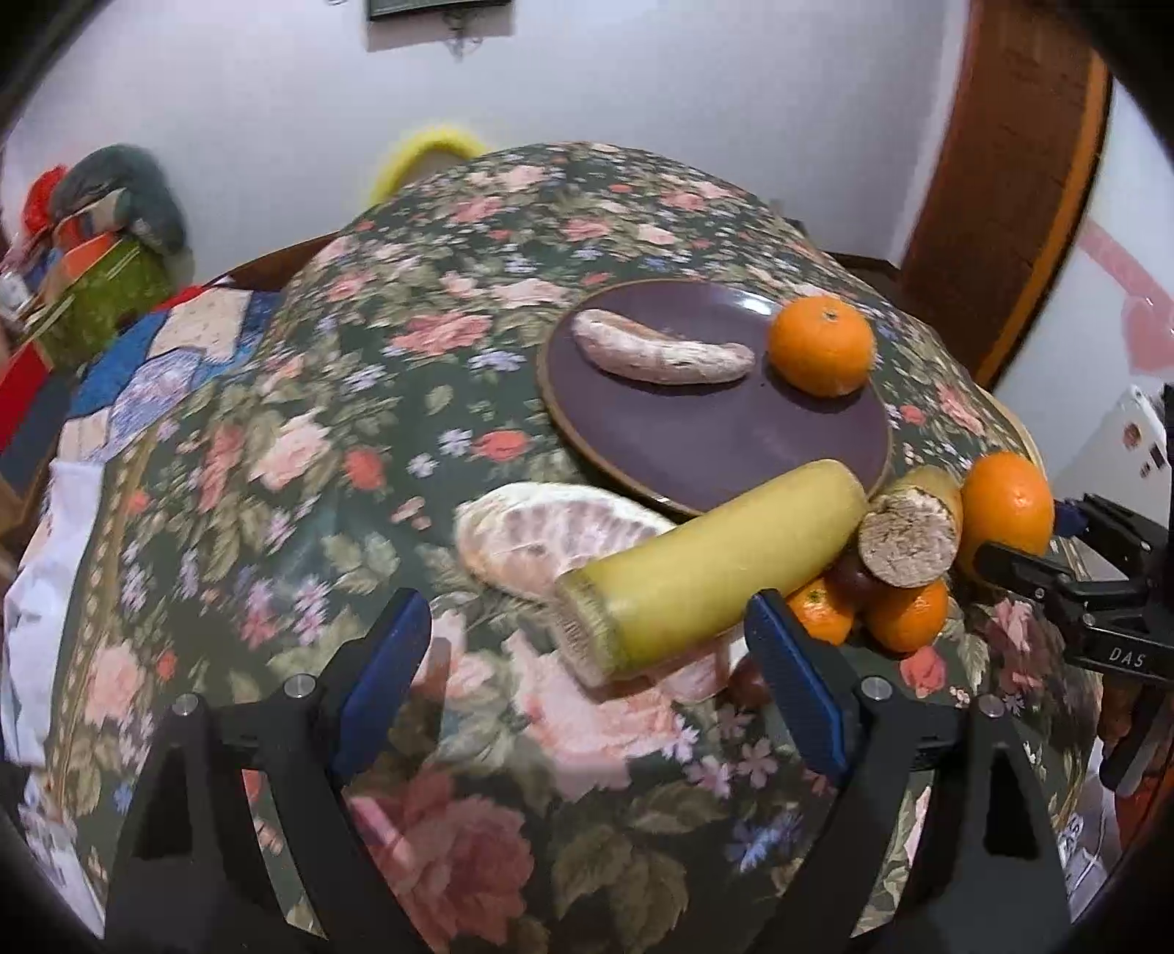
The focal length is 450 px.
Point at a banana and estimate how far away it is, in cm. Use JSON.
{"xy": [621, 346], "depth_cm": 21.9}
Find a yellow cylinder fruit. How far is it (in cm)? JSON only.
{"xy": [629, 610], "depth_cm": 11.1}
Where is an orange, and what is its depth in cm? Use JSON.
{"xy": [821, 346], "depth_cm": 20.7}
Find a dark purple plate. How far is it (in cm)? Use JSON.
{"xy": [687, 448], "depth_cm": 20.7}
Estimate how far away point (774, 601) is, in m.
0.100
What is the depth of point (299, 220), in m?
1.023
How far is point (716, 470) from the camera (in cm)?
19.9
